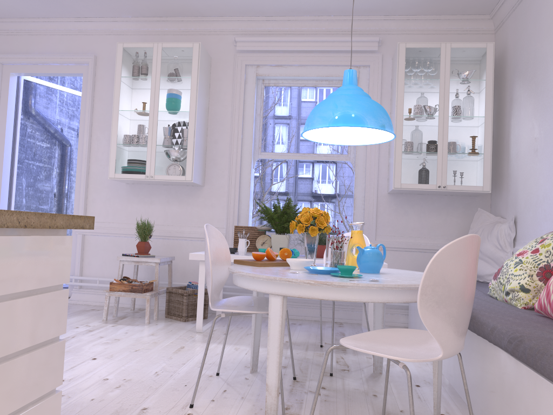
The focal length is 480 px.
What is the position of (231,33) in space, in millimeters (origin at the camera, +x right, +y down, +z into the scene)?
(-450, -1752, 4833)

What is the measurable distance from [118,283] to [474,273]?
315 cm

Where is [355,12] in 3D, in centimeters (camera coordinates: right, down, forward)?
(75, -185, 454)

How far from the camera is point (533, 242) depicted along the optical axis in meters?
2.70

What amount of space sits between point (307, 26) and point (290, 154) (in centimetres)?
127

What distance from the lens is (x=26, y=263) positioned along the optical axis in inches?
50.2

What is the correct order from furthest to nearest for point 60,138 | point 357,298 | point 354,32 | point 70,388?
point 60,138
point 354,32
point 70,388
point 357,298

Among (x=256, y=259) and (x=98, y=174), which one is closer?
(x=256, y=259)

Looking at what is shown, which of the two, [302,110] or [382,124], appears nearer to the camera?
[382,124]

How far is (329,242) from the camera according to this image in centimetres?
269

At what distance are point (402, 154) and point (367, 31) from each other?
136 centimetres

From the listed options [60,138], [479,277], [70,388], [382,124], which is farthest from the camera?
[60,138]

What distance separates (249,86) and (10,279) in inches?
153

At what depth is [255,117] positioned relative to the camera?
490 centimetres

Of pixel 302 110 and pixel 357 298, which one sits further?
pixel 302 110

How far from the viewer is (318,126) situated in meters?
2.71

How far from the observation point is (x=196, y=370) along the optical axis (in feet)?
9.05

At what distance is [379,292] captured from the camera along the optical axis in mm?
1949

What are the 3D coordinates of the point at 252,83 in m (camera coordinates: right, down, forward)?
(-0.24, -1.25, 4.82)

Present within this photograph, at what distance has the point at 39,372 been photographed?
1354 millimetres

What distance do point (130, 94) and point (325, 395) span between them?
3320 millimetres

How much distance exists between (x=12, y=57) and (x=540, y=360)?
18.0 ft

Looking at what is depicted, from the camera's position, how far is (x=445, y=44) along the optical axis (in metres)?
4.19
